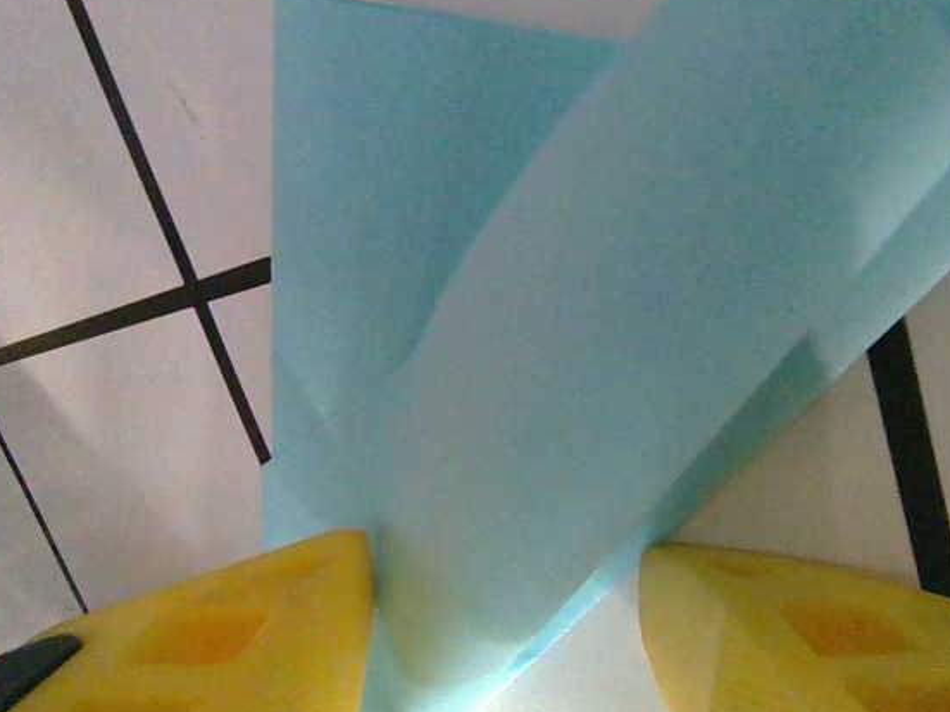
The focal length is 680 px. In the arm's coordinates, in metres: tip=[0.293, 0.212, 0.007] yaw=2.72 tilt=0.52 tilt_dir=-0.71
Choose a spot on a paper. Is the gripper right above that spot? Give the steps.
Paper: at (575, 266)
Spot straight below the gripper: (518, 563)
Gap right in the picture ≈ 0.009 m
Gap up in the picture ≈ 0.044 m
Picture right, in the arm's axes = (cos(yaw), sin(yaw)) = (cos(2.72), sin(2.72)) = (-0.912, 0.409)
Picture up, in the arm's axes = (-sin(yaw), cos(yaw)) = (-0.409, -0.912)
Move = gap right × picture right + gap up × picture up = 0.009 × (-0.912, 0.409) + 0.044 × (-0.409, -0.912) = (-0.026, -0.036) m
New position = tip + move = (0.293, 0.212) + (-0.026, -0.036) = (0.267, 0.176) m
Length of the move = √((-0.026)² + (-0.036)²) = 0.044 m
Lined up (within 0.02 m)? 0.044 ≥ 0.02, so no
